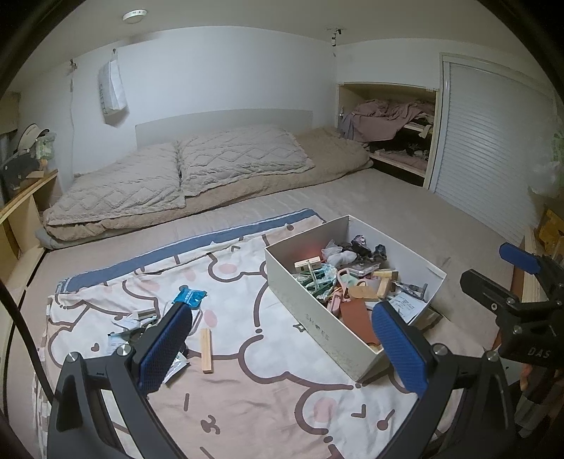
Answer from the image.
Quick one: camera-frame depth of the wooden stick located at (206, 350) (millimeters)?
360
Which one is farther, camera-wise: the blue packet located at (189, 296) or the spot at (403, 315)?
blue packet located at (189, 296)
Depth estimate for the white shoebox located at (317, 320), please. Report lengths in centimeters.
35.1
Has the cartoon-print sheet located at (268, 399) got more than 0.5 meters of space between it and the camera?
no
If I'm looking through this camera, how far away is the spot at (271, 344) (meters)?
0.379
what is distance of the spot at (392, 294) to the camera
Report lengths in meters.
0.409
